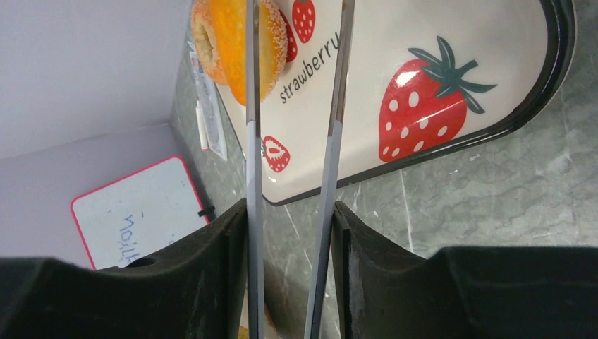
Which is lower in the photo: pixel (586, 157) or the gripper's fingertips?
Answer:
The gripper's fingertips.
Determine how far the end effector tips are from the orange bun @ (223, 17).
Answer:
0.191 meters.
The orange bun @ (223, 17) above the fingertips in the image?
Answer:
Yes.
